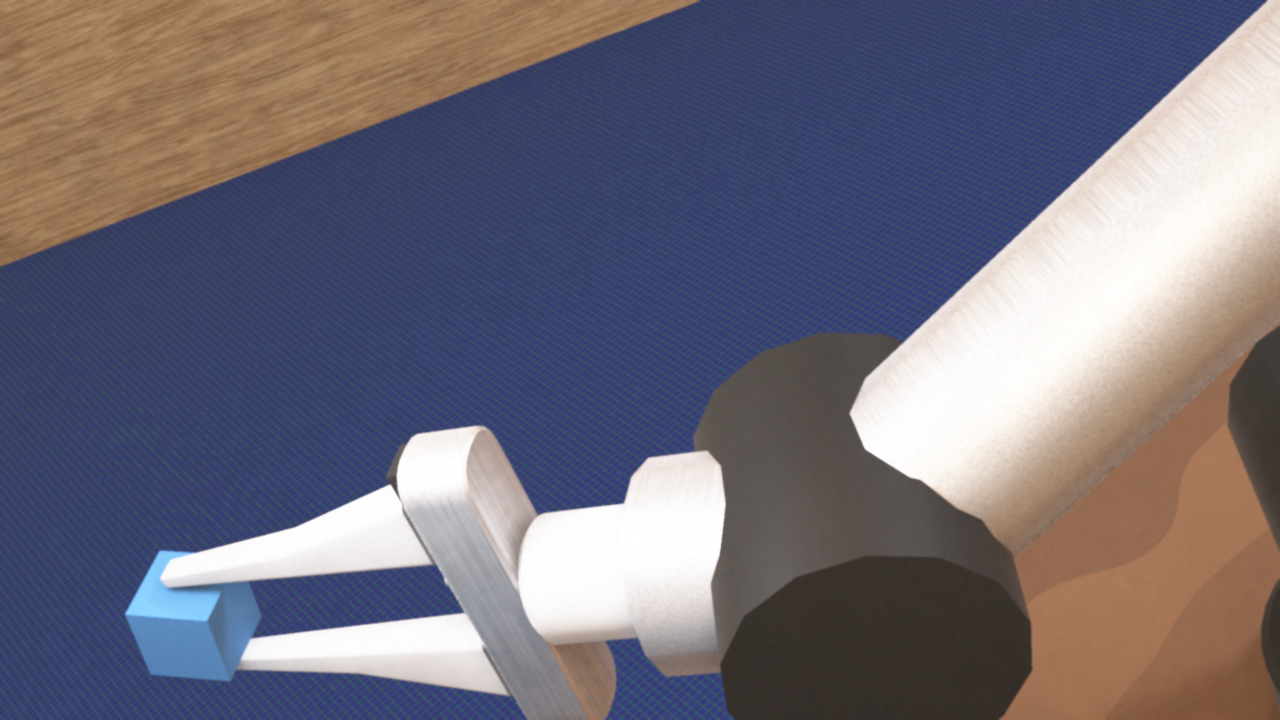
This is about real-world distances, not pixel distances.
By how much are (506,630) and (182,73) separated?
230.3cm

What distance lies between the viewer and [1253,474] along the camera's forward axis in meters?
0.846

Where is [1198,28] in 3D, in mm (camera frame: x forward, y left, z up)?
(2471, -648, 385)

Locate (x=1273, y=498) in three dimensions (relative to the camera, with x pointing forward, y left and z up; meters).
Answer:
(0.820, -0.244, -0.053)

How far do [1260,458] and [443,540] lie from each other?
0.323 m

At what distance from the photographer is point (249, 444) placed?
2.565 m

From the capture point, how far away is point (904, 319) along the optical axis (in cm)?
228.7

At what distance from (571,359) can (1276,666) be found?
1.607 metres

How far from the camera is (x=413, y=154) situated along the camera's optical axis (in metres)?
2.919

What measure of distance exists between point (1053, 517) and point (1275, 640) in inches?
9.79

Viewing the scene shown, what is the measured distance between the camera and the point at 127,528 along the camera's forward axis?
2533 millimetres

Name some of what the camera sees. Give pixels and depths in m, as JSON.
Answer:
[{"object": "cube", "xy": [192, 624], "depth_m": 0.812}]

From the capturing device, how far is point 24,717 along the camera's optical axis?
2.347 m

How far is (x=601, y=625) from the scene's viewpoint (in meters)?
0.748

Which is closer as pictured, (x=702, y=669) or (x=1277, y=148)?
(x=1277, y=148)

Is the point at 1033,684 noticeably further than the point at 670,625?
Yes

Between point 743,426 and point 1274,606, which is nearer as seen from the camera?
point 743,426

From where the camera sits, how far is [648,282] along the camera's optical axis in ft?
8.222
